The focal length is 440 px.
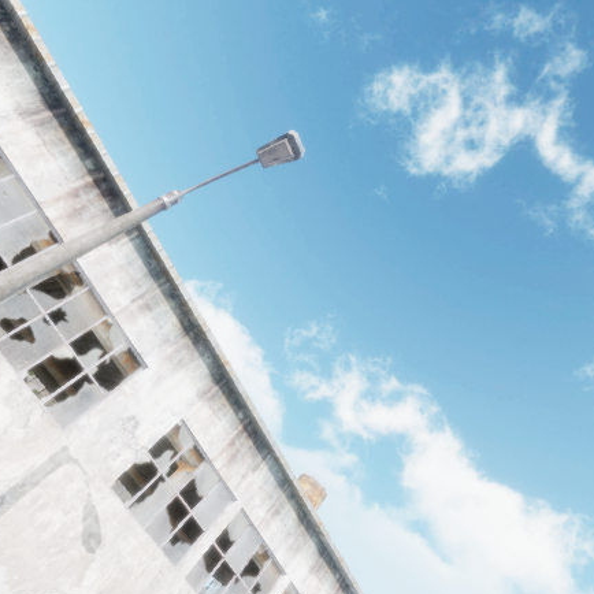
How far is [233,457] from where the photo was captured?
14804 millimetres

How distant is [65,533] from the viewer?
1125cm

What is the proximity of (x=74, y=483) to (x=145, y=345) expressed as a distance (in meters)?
3.89

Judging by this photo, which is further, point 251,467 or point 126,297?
point 251,467

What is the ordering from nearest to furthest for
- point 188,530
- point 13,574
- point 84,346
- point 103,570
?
point 13,574 → point 103,570 → point 84,346 → point 188,530

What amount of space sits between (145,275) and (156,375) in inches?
116

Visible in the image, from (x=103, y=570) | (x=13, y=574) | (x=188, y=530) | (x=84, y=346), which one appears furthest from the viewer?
(x=188, y=530)

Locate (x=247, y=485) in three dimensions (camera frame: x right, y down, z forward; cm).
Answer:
(-174, 647, 1518)

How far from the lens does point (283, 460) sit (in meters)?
15.8

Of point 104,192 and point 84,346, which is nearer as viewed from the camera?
point 104,192

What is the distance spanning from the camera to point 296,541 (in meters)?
16.7

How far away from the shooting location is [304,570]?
55.8 ft

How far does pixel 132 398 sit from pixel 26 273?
655 centimetres

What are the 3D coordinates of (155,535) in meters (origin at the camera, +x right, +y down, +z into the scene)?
(-9.31, 15.62, 29.01)

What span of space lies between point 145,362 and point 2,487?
4292 mm

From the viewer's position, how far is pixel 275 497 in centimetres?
1606

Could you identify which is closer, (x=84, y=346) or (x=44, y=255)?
(x=44, y=255)

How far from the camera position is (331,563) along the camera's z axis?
1808 centimetres

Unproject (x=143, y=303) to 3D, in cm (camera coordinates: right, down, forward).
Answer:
(-445, 17, 1274)

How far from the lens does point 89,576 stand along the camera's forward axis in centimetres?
1164

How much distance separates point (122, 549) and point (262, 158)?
1120cm

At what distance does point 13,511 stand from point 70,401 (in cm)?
1954

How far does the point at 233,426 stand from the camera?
48.6ft
